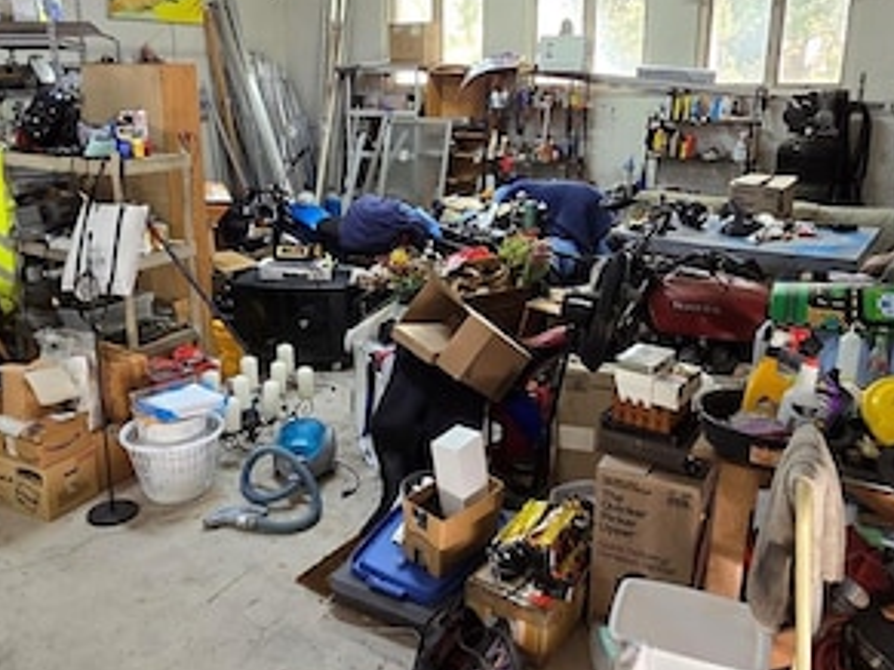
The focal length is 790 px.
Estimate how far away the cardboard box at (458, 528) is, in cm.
224.2
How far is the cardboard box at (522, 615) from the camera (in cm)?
206.2
